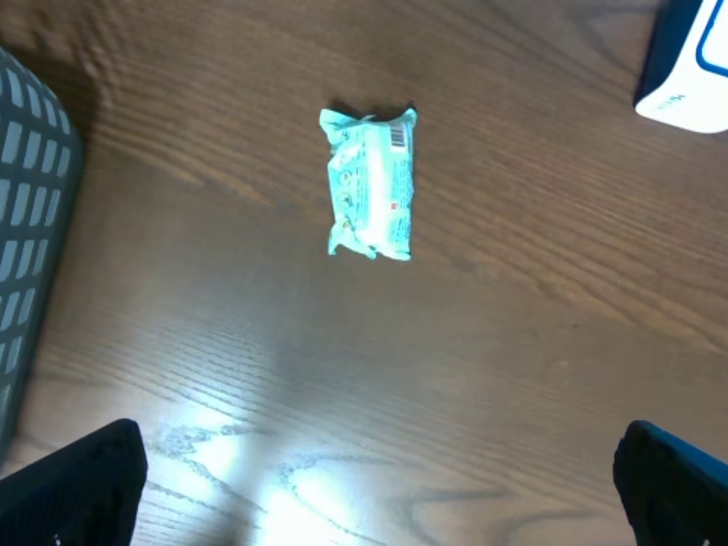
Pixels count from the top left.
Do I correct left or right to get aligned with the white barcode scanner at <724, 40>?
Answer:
right
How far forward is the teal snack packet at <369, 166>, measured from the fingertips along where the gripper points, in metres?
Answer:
0.311
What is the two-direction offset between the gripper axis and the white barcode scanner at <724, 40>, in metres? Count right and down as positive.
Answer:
0.265, -0.067
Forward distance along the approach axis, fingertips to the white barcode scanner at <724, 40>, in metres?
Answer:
0.341
